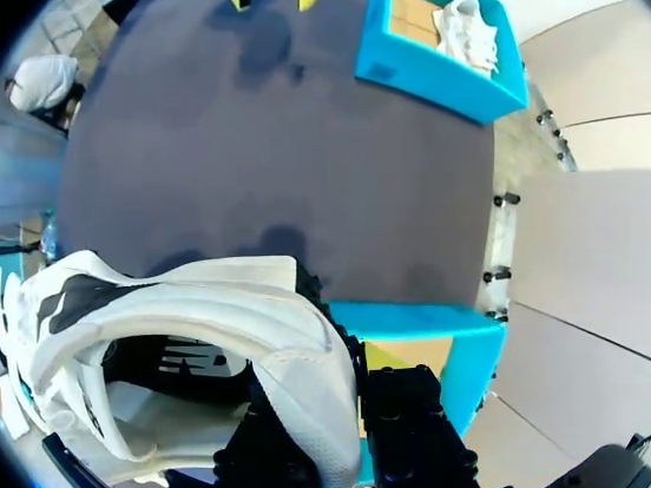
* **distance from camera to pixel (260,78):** 14 inches
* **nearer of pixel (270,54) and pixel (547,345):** Pixel (270,54)
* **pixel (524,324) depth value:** 44 inches
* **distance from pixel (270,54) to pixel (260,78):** 2 inches
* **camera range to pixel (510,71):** 12 inches
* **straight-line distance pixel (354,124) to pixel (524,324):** 61 inches
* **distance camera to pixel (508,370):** 48 inches
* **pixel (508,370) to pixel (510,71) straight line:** 71 inches
